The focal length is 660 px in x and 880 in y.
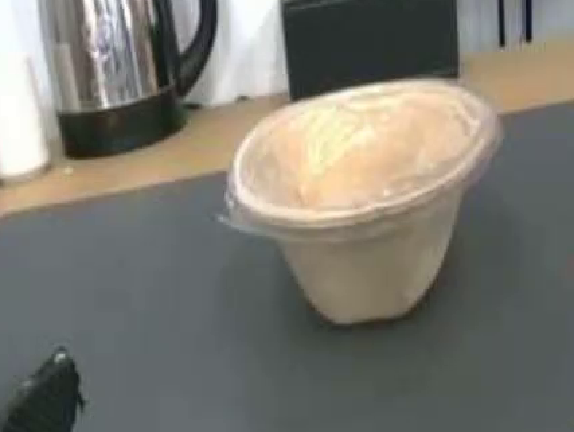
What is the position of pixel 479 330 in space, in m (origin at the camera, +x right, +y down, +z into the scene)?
(0.091, 0.041, 0.311)

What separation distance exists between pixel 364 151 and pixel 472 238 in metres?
0.082

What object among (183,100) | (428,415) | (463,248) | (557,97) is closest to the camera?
(428,415)

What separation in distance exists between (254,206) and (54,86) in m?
0.518

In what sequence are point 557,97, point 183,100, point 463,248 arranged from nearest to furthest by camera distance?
1. point 463,248
2. point 557,97
3. point 183,100

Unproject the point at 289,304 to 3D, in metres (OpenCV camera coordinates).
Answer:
(0.001, 0.038, 0.367)

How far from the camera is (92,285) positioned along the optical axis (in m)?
0.437

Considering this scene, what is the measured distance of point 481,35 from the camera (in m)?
2.967

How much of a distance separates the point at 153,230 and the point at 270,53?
39.6 cm

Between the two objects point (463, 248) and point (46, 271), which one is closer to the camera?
point (463, 248)

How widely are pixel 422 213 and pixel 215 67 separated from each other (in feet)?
2.008

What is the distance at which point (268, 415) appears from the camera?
28.4 centimetres

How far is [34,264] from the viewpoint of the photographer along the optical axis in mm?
491

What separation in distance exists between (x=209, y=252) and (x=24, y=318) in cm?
12.3

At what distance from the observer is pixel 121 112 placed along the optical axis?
2.385 ft

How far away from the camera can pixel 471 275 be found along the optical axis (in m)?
0.360

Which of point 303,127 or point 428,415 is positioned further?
point 303,127

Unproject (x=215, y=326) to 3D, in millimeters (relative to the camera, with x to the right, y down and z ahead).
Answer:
(-40, 46, 360)

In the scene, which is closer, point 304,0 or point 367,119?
point 367,119

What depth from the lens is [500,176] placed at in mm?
473

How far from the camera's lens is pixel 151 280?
1.408 ft

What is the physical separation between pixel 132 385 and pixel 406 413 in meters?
0.138

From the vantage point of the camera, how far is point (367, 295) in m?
0.316
